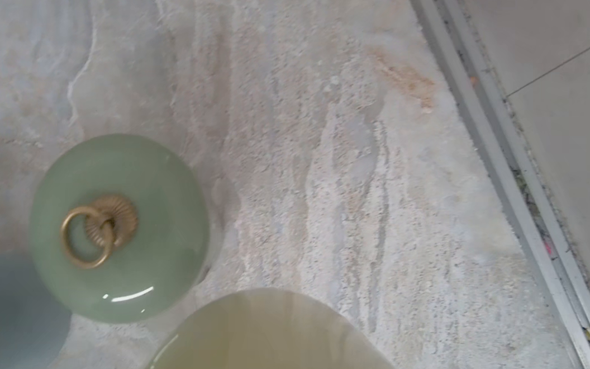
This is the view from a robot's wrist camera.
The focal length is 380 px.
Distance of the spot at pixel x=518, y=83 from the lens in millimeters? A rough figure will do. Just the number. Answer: 313
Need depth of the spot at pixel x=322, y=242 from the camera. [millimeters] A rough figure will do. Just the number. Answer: 257
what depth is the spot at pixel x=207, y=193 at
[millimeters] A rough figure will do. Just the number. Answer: 253
